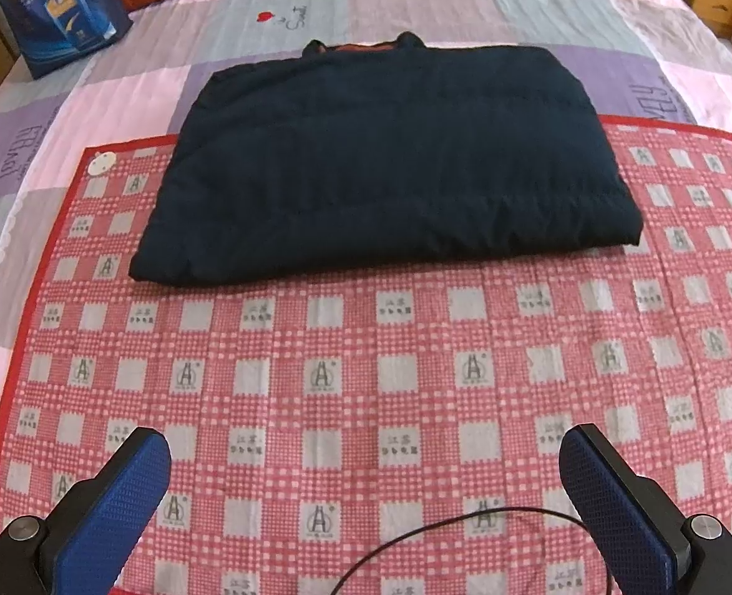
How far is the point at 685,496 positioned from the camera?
0.28 metres

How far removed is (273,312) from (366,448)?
0.488 ft

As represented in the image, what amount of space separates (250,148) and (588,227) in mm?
349

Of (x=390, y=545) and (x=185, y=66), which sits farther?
(x=185, y=66)

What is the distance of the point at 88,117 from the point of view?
559 millimetres

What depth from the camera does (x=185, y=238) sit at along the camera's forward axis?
39.4 cm

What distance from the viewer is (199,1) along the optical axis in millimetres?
688

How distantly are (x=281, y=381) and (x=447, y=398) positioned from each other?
0.462 feet

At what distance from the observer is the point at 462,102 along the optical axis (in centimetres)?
41.2

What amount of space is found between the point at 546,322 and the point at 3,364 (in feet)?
2.00

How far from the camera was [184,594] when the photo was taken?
0.902 feet

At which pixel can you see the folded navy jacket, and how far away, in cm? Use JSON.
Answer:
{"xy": [386, 161], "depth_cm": 39.3}

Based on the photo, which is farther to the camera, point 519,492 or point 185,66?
point 185,66

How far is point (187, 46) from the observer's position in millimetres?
613

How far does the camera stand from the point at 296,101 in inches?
17.02

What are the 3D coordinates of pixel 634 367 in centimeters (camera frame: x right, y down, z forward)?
(24.8, 6.6, 33.3)

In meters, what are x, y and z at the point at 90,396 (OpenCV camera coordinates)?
(-0.280, 0.103, 0.357)
